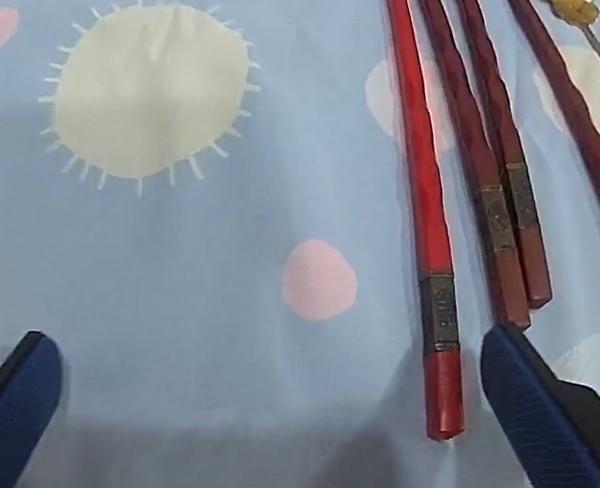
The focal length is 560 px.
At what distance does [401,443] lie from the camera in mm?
121

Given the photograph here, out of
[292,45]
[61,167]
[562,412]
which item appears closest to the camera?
[562,412]

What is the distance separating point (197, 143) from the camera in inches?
5.89

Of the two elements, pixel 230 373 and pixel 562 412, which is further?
pixel 230 373

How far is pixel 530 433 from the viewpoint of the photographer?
0.303 feet

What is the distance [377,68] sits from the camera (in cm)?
16.4

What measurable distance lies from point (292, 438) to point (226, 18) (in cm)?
12.8

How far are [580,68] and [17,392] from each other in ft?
0.620

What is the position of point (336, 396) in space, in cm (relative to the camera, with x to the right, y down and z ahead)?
(0.8, 3.5, 12.4)

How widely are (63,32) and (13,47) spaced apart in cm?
1.9

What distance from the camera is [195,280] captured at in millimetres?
134

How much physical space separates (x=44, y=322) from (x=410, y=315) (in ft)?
0.292

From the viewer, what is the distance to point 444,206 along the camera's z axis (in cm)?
14.6

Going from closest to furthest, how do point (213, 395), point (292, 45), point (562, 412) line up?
1. point (562, 412)
2. point (213, 395)
3. point (292, 45)

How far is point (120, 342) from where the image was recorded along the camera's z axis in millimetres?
127

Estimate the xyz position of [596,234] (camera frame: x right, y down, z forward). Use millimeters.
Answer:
(84, -1, 144)

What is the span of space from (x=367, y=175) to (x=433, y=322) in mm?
43

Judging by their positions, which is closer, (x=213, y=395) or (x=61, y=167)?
(x=213, y=395)

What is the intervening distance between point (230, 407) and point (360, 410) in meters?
0.029

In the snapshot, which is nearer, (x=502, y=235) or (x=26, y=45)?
(x=502, y=235)

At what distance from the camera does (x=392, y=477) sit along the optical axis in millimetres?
117

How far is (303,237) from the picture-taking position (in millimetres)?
140

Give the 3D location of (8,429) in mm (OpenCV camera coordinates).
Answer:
(-51, 35, 88)
